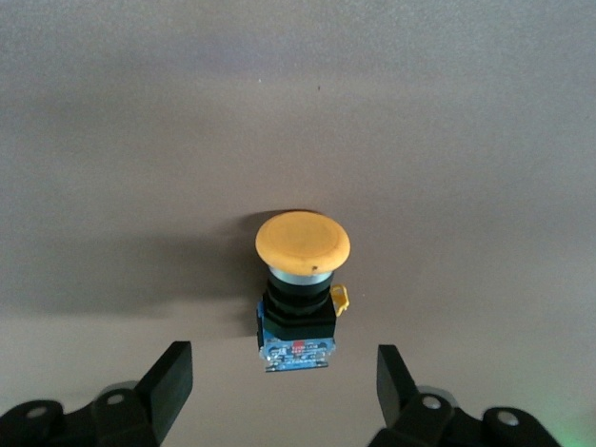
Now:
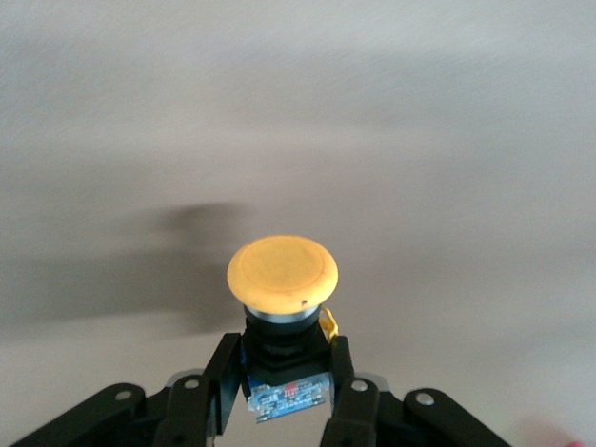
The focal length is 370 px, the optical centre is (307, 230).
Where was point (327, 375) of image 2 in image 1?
moved
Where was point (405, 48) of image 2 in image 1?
out of view
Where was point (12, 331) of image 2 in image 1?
[91, 273]
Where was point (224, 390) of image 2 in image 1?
on the gripper
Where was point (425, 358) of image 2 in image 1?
[534, 325]
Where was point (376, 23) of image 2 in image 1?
out of view
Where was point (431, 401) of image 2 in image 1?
on the gripper
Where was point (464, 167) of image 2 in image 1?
out of view
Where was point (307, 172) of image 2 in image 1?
[447, 90]
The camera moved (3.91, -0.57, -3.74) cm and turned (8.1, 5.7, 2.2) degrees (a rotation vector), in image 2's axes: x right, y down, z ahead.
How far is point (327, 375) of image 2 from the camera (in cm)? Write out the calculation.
Same point in image 1: it moved, so can't triangulate
Depth by eye ≈ 15.2 cm
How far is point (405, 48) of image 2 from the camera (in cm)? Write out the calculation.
Same point in image 1: out of view, so can't triangulate
Depth by eye ≈ 18.0 cm
